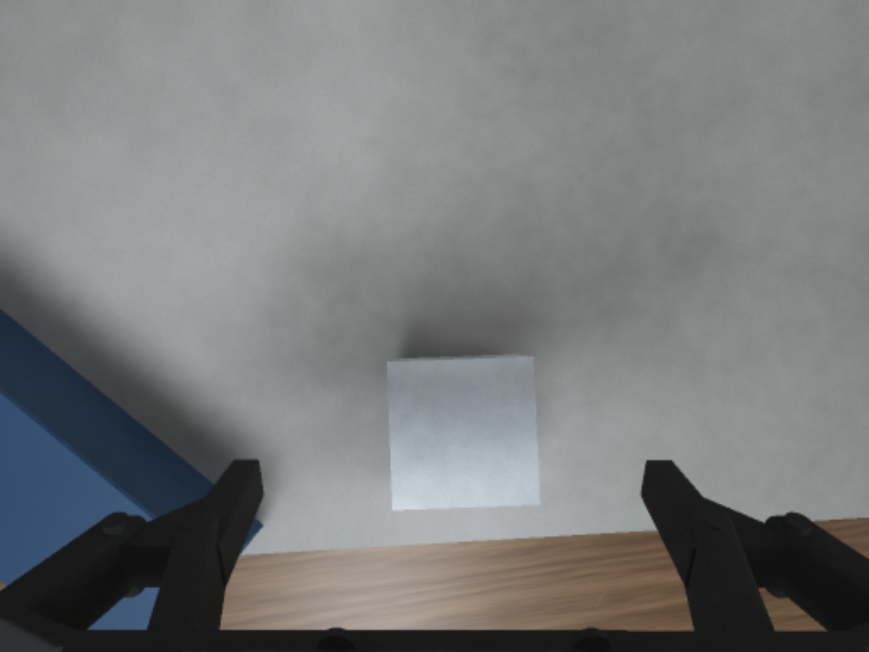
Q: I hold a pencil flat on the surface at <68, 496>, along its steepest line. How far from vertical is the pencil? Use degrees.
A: 90 deg.
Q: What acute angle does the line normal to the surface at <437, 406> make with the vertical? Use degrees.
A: 0 deg.
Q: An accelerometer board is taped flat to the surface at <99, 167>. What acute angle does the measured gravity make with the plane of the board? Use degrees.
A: 90 deg.
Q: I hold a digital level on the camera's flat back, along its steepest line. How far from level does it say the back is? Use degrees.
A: 2 deg.
